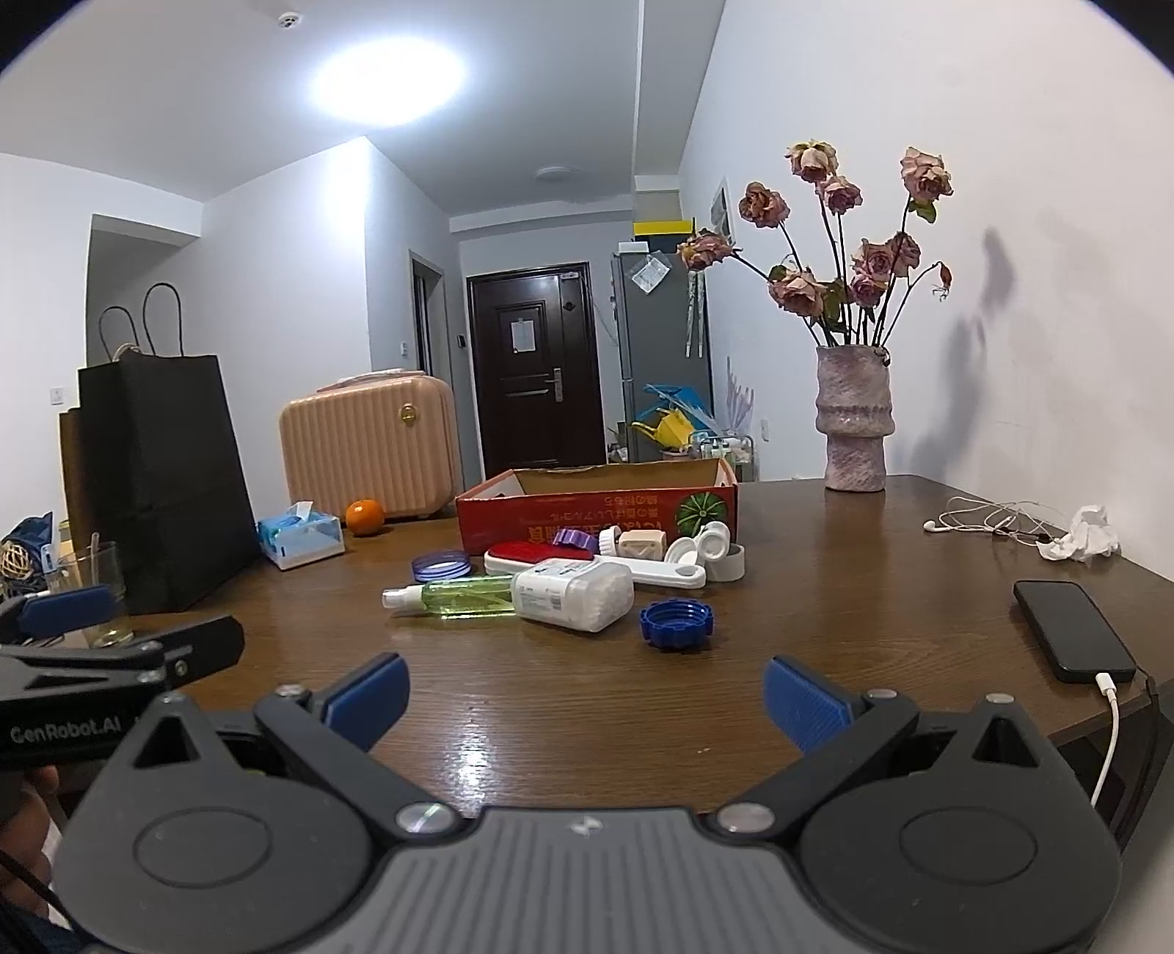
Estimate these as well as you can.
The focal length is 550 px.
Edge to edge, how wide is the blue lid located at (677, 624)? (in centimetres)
Looks like 5.3 centimetres.
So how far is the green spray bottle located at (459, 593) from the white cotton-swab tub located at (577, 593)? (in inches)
That's roughly 4.9 inches.
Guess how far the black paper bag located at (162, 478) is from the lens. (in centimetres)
Maybe 51.7 centimetres.
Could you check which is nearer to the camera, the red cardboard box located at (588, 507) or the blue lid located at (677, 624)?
I'd say the blue lid.
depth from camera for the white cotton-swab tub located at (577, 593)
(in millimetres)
The white cotton-swab tub located at (577, 593) sits about 415 millimetres away.
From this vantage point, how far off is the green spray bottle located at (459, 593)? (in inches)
Looks like 18.8 inches.
